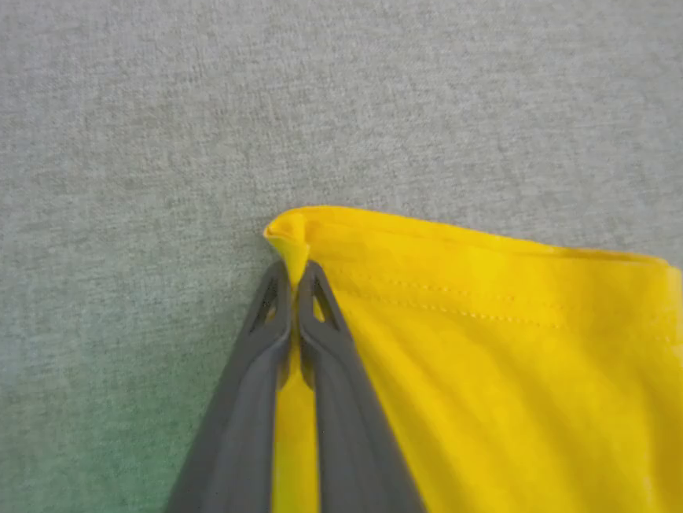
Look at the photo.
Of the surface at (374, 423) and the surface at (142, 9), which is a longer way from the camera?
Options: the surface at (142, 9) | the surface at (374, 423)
the surface at (142, 9)

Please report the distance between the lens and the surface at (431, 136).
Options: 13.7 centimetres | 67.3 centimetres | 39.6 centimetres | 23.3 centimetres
13.7 centimetres

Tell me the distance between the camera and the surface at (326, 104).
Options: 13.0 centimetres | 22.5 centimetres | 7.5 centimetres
13.0 centimetres

